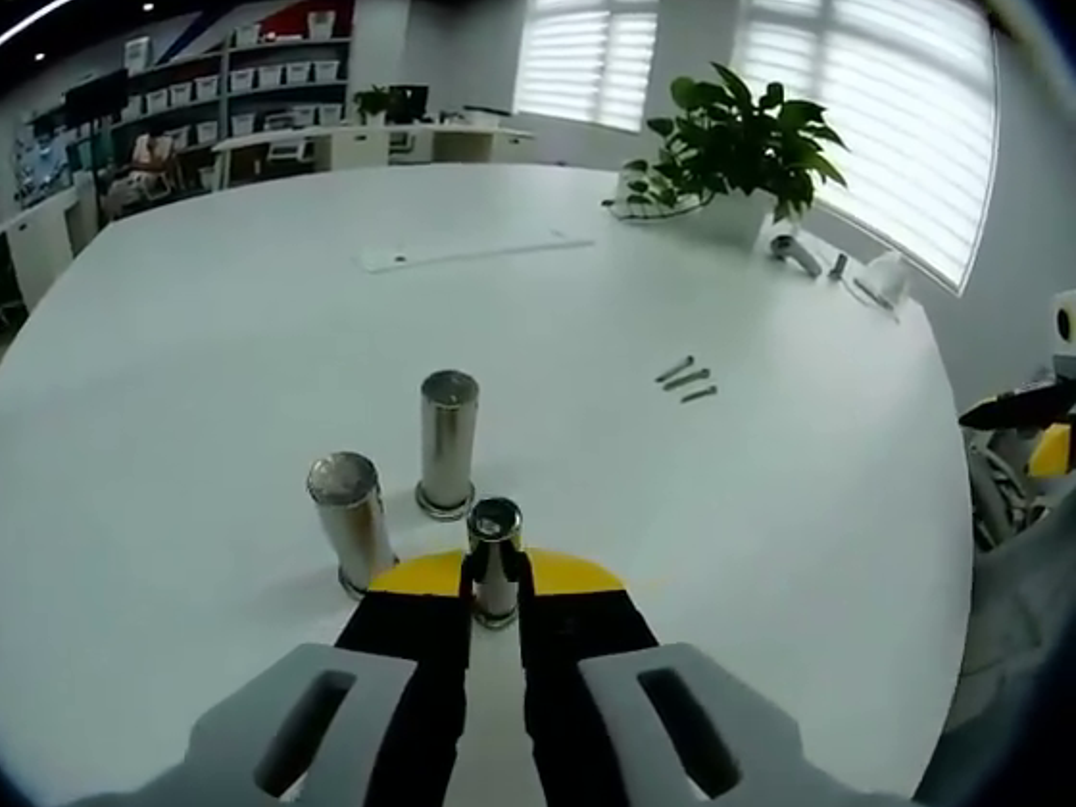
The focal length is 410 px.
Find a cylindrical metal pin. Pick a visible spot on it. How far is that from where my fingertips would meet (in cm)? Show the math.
Where the fingertips would meet: pixel (500, 565), depth ≈ 11.6 cm
Cylindrical metal pin: pixel (450, 391), depth ≈ 13.8 cm
Forward = object depth - fingertip depth = 13.8 - 11.6 = 2.2 cm
Right of the fingertips ≈ -1.6 cm
Down from the fingertips ≈ -5.3 cm
Total distance = √(forward² + right² + down²) = √(2.2² + (-1.6)² + (-5.3)²) = 6.0 cm
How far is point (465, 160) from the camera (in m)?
3.17
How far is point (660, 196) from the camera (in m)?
0.58
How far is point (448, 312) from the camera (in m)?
0.31
